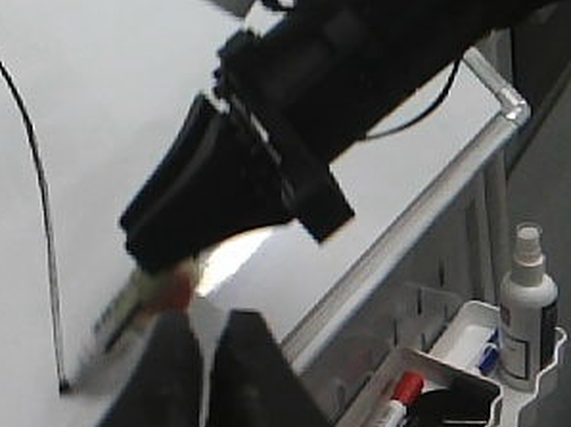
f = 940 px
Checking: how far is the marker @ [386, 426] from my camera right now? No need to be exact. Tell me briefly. Its depth is about 65 centimeters.
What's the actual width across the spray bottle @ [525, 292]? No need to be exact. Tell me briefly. I'd put it at 4 centimeters.
